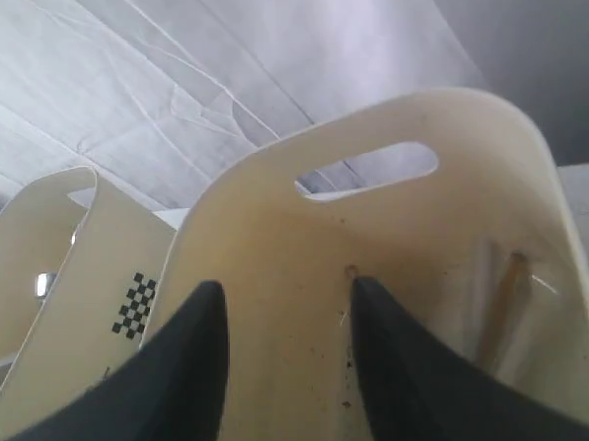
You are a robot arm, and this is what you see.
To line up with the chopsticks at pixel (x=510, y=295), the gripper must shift right.
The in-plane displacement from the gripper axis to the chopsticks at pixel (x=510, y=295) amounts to 144 millimeters right and 84 millimeters down.
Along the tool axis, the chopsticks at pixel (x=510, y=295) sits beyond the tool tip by 150 millimeters.
